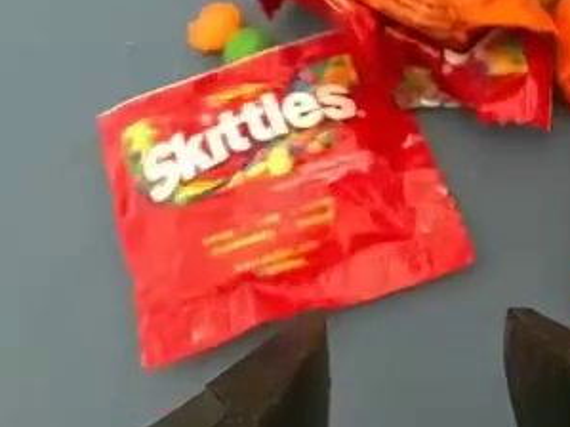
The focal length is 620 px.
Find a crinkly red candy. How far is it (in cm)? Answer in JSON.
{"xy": [285, 191], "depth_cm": 15.2}
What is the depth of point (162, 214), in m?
0.16
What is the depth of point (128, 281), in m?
0.16
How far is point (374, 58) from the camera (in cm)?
15.1
